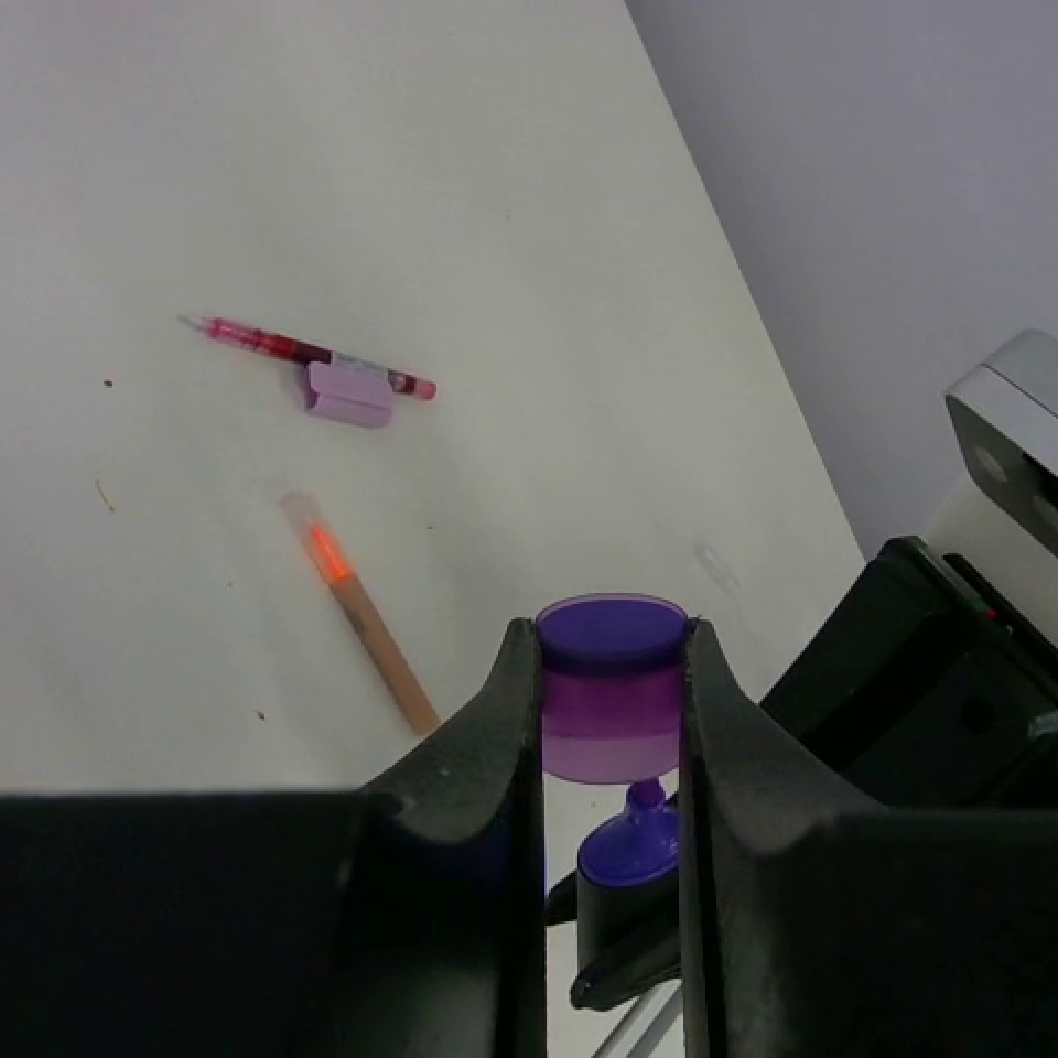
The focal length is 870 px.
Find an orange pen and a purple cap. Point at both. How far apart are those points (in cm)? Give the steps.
Orange pen: at (320, 545), depth: about 36.1 cm
Purple cap: at (344, 395), depth: about 38.3 cm
Gap in the image plane: about 6.6 cm
Depth gap = 38.3 - 36.1 = 2.2 cm
Total distance = sqrt(gap in the image plane^2 + depth gap^2) = sqrt(6.6^2 + 2.2^2) = 7.0 cm
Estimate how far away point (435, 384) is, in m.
0.44
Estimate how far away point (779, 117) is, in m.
0.77
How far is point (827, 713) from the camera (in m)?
0.20
